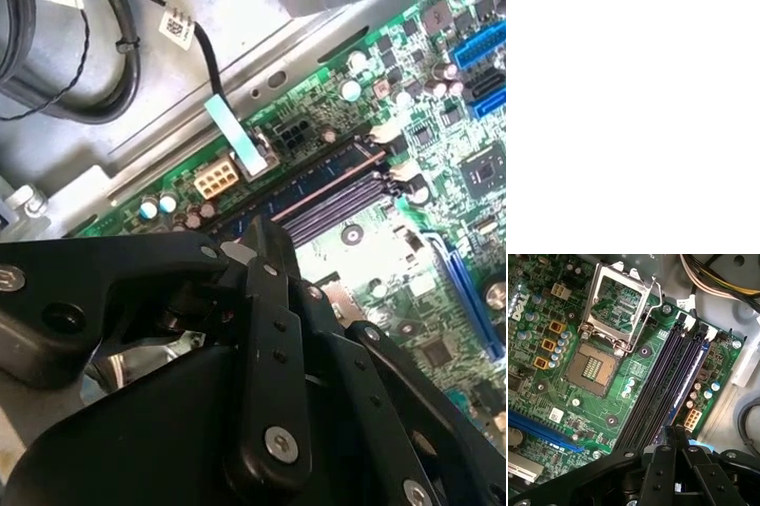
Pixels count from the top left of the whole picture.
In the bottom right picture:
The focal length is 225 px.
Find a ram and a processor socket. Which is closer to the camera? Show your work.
Ram: pixel (693, 373), depth ≈ 18.8 cm
Processor socket: pixel (592, 367), depth ≈ 21.2 cm
Comparison: 18.8 < 21.2
Answer: ram
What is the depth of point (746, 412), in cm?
22.5
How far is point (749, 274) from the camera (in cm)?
20.9
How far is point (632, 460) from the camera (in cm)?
10.6
